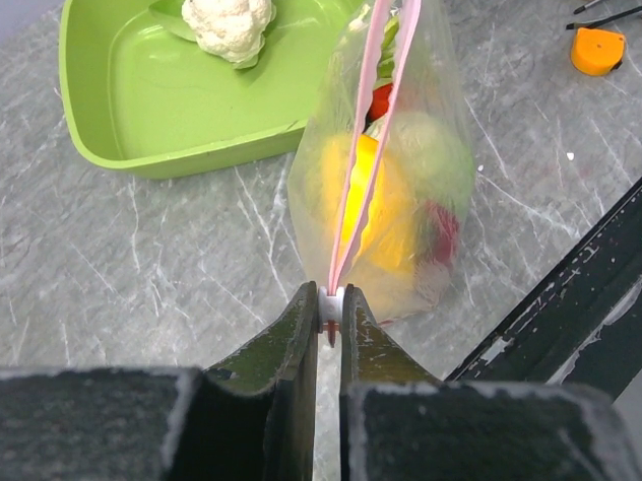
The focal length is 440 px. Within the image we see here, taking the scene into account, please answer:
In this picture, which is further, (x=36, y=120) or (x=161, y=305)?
(x=36, y=120)

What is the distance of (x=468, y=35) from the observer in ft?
1.820

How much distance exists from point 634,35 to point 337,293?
62.8 centimetres

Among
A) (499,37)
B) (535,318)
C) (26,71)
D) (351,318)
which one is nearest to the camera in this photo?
(351,318)

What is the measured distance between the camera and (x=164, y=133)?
545 millimetres

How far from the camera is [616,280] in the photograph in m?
0.437

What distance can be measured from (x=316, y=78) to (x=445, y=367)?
0.375 m

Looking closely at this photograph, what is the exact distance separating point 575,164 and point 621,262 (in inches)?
4.78

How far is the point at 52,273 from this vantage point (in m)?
0.506

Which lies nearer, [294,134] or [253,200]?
[294,134]

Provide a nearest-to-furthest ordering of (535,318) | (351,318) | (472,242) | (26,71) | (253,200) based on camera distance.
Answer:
(351,318), (535,318), (472,242), (253,200), (26,71)

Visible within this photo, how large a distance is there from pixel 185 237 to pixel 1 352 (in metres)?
0.222

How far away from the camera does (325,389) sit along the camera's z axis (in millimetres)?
66

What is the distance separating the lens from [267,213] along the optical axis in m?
0.503

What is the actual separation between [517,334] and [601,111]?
0.296m

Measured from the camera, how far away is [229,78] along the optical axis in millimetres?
563

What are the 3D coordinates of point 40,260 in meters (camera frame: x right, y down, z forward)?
(-0.314, 0.022, 0.512)

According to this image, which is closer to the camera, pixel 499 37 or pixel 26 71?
pixel 499 37

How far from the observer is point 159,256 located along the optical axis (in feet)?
1.638

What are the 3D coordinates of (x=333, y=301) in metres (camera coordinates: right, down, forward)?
(0.004, 0.018, 0.131)

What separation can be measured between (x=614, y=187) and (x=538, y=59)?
0.620 feet

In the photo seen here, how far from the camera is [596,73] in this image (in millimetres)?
514

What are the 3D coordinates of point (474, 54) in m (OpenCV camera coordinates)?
(0.196, -0.238, 0.545)
